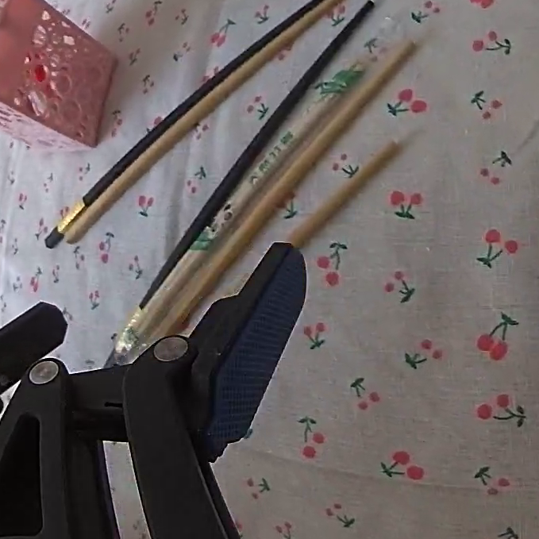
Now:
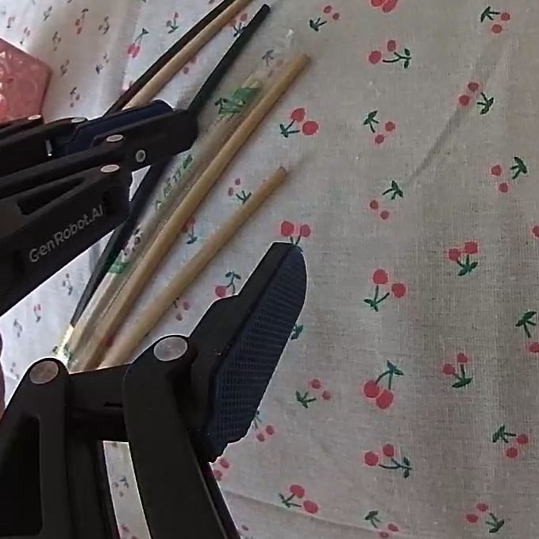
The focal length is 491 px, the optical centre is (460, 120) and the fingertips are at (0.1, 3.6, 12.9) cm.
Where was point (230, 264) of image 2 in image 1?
[335, 235]
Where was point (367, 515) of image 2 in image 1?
[477, 473]
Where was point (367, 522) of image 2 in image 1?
[477, 480]
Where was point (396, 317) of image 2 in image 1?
[509, 271]
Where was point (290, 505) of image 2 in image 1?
[392, 474]
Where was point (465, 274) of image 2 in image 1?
out of view
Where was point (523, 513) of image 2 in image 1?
out of view
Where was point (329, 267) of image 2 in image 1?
[441, 231]
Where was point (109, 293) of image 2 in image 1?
[190, 271]
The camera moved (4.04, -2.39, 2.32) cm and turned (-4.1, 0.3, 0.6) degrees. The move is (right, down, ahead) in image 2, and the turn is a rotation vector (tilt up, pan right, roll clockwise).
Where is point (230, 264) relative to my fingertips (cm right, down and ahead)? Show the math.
Match in image 1: (335, 235)
Lens distortion: too large to triangulate
Estimated depth ≈ 17.7 cm
Right of the camera ≈ -9.3 cm
Down from the camera ≈ 5.8 cm
From the fingertips = (right, down, depth) − fingertips = (-9.3, 5.8, 17.7) − (0.1, 3.6, 12.9) = (-9.4, 2.2, 4.8) cm
If I closed now, would that point be between the fingertips? no
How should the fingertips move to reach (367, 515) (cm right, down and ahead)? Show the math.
Match in image 1: (477, 473)
Lens distortion: too large to triangulate
Estimated depth ≈ 13.3 cm
Right of the camera ≈ -3.4 cm
Down from the camera ≈ 14.4 cm
From the fingertips = (right, down, depth) − fingertips = (-3.4, 14.4, 13.3) − (0.1, 3.6, 12.9) = (-3.5, 10.8, 0.4) cm
If I closed now, would that point be between the fingertips? no
